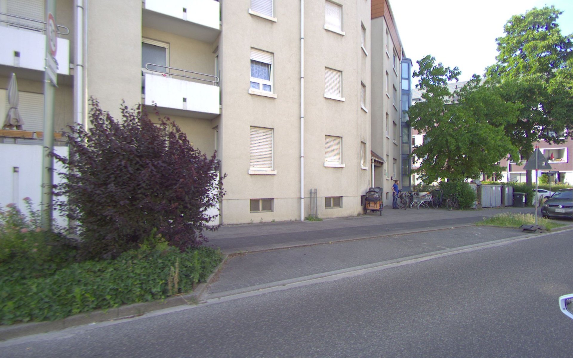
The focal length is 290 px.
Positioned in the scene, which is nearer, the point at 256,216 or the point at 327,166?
the point at 256,216

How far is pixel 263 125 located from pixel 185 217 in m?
6.65

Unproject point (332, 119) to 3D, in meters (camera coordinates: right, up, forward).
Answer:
(1.89, 2.55, 12.60)

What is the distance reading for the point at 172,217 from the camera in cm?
456

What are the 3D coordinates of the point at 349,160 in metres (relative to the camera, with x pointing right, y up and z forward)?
(2.67, 0.86, 13.01)

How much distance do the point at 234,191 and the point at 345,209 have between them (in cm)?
524

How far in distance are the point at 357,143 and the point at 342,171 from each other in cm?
167

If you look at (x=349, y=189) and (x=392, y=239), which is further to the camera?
(x=349, y=189)

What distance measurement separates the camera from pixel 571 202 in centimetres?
1318

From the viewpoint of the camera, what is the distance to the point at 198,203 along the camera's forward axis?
4.95 metres

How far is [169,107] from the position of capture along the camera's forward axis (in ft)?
31.3

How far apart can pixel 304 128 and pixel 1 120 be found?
8915 millimetres

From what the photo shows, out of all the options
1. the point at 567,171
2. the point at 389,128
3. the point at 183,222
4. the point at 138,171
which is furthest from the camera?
the point at 567,171

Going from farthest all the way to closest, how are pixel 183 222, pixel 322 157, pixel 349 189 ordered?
pixel 349 189, pixel 322 157, pixel 183 222

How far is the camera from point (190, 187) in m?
4.93

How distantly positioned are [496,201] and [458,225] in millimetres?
14182

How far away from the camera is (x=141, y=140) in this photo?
4366mm

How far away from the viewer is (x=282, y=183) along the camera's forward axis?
36.8ft

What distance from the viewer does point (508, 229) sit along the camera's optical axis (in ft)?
32.4

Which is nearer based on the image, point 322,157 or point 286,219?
point 286,219

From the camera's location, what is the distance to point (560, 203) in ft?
44.0

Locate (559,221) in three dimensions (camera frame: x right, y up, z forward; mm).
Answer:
(10865, -1545, 11792)

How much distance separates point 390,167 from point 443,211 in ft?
24.5
